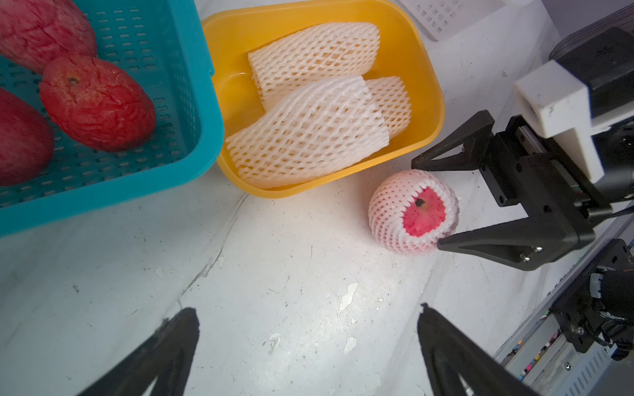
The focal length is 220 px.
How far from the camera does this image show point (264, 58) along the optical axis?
0.728 ft

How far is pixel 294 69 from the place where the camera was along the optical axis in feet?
0.73

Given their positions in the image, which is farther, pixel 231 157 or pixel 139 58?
pixel 139 58

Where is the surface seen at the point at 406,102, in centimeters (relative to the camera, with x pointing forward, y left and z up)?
(25.0, -10.6, 9.8)

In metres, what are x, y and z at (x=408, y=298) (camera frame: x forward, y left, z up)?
(0.271, -0.118, -0.118)

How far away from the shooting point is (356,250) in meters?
0.26

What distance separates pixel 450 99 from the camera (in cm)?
33.5

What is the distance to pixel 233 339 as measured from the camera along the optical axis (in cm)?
21.9

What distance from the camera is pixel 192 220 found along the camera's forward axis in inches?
8.86

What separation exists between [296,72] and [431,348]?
22.8cm

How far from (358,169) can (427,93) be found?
0.13 meters

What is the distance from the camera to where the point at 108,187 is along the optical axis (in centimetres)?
12.3

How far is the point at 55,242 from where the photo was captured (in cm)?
19.6

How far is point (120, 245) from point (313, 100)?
0.21 m

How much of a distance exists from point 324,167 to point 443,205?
0.401 feet

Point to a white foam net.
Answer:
[405,219]

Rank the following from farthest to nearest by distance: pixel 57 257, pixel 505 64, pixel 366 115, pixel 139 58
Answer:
pixel 505 64 → pixel 139 58 → pixel 57 257 → pixel 366 115

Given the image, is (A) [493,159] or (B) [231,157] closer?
(B) [231,157]
